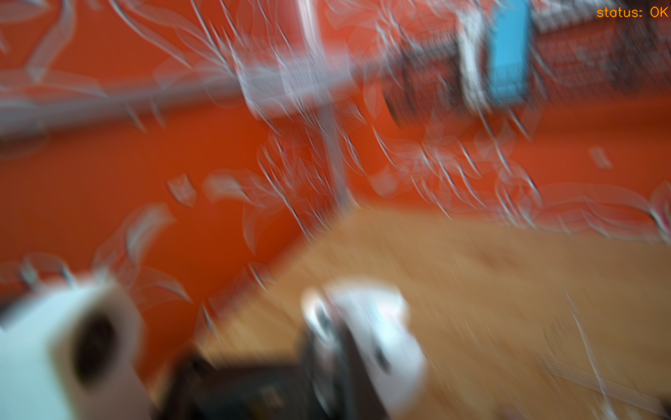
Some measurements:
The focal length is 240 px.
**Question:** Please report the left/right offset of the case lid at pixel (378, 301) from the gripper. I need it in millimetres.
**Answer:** Right 27 mm.

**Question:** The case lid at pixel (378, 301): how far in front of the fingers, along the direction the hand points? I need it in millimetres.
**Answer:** Approximately 22 mm.

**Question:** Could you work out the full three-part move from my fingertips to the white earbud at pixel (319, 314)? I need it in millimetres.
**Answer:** Left 2 mm, up 0 mm, forward 10 mm.

